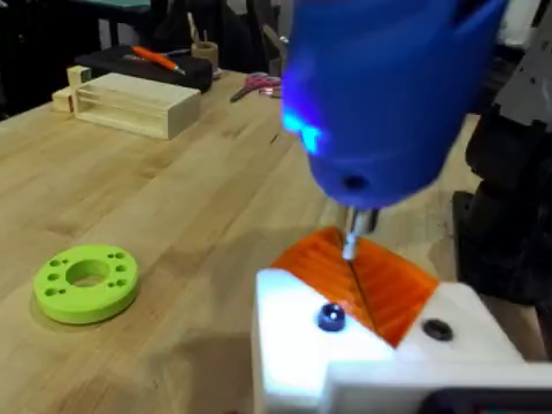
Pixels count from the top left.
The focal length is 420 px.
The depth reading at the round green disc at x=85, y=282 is 37.2cm.
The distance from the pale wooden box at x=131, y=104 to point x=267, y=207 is 31.2cm.
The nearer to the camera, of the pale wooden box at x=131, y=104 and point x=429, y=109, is point x=429, y=109.
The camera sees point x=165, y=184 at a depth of 54.2cm.
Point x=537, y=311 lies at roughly 42.6cm from the camera.
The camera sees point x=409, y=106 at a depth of 9.0cm.
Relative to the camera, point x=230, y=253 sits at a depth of 44.0cm.
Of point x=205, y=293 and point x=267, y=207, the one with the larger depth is point x=267, y=207.
